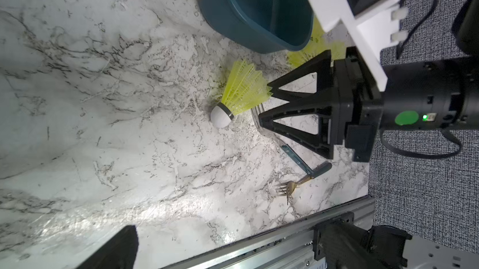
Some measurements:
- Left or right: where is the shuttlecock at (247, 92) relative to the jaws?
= right
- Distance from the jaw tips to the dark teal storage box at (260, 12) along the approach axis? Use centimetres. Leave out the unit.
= 27.2
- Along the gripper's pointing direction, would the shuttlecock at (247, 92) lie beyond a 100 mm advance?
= Yes
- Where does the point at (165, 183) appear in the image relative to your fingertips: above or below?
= Above
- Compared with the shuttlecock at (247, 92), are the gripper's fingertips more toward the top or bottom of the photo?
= Bottom
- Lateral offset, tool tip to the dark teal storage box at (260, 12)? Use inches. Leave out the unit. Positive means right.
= 2.0
